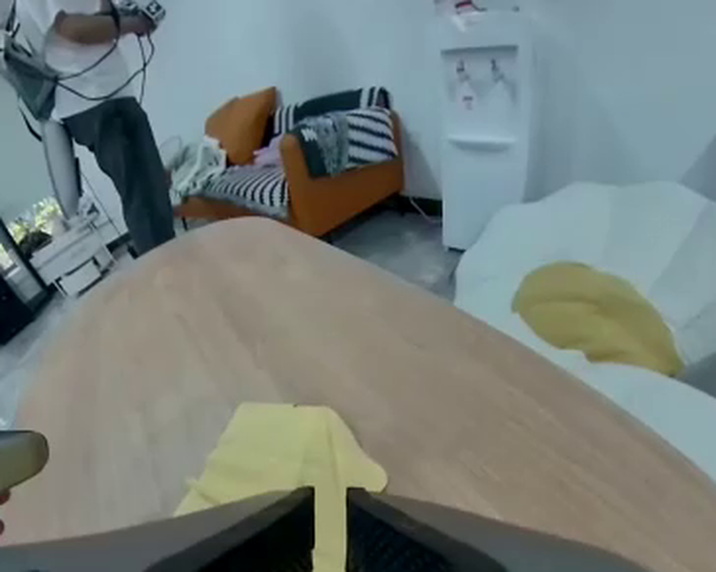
Please identify which of point (264, 284) and point (595, 403) is nearest the camera. Point (595, 403)
Please identify which of point (311, 286) and point (421, 462) is nearest the camera. Point (421, 462)
Please identify which of point (447, 91) and point (240, 223) is nearest the camera. Point (240, 223)
